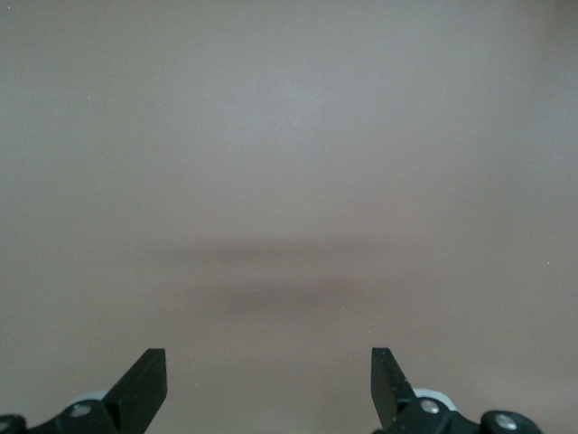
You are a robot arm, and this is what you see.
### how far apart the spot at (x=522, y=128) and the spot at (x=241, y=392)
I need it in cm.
Around 68.7cm

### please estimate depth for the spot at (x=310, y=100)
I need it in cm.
Around 57.1cm

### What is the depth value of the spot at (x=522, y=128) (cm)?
Around 58.6cm

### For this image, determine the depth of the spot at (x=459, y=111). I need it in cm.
Around 57.9cm

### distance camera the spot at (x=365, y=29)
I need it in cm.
Around 55.3cm

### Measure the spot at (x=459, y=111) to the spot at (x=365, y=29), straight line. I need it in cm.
Around 20.5cm

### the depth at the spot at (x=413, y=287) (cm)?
Around 63.2cm

